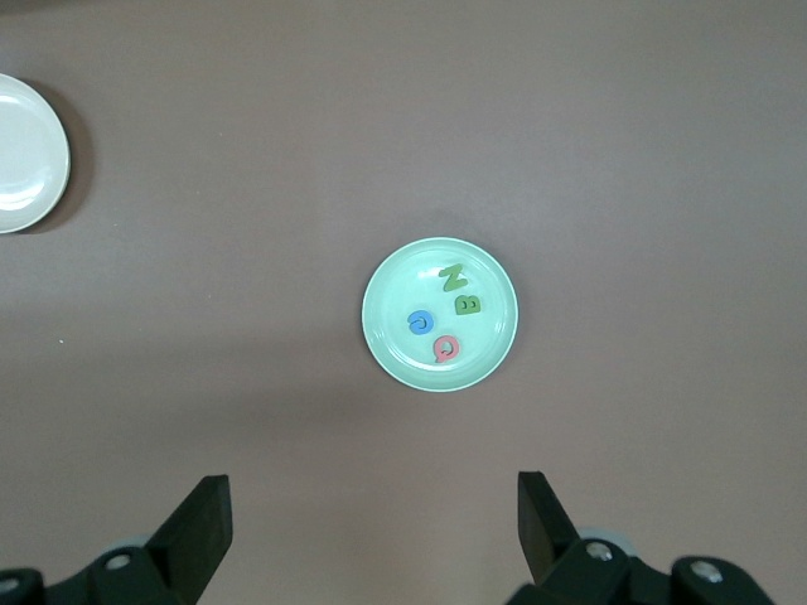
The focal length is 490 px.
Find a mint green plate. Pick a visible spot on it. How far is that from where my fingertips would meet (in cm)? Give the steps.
Where the fingertips would meet: at (374, 482), depth: about 16.4 cm
Mint green plate: at (441, 305), depth: about 64.0 cm
Ahead = object depth - fingertip depth = 64.0 - 16.4 = 47.6 cm
Right of the fingertips: about 5.7 cm
Down from the fingertips: about -5.8 cm
Distance = sqrt(ahead^2 + right^2 + down^2) = sqrt(47.6^2 + 5.7^2 + (-5.8)^2) = 48.3 cm
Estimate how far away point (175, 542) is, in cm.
11.4
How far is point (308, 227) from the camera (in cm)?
63.5
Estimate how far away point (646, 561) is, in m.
0.67
